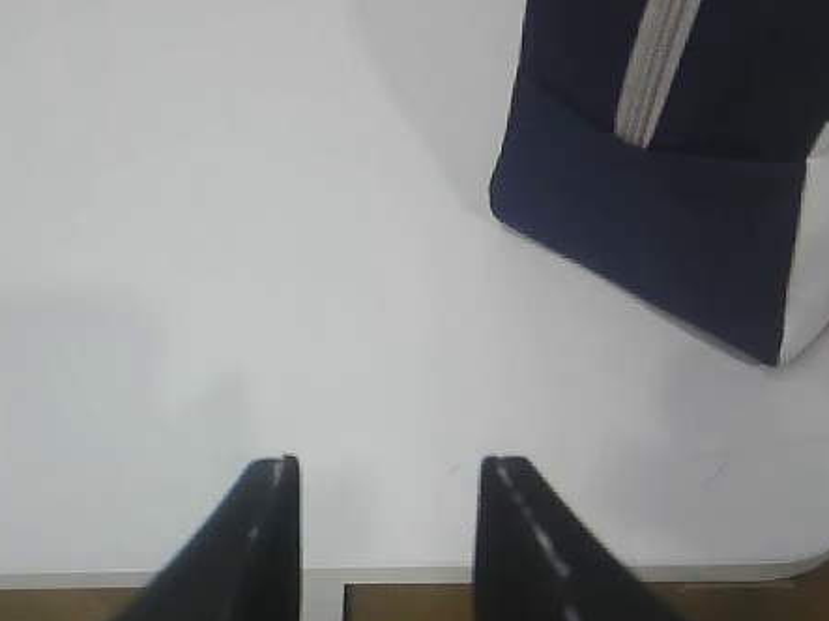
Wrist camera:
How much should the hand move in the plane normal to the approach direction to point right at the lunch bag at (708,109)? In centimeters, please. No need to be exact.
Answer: right 9 cm, up 3 cm
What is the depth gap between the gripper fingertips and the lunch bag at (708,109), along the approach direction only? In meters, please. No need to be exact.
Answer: 0.16 m
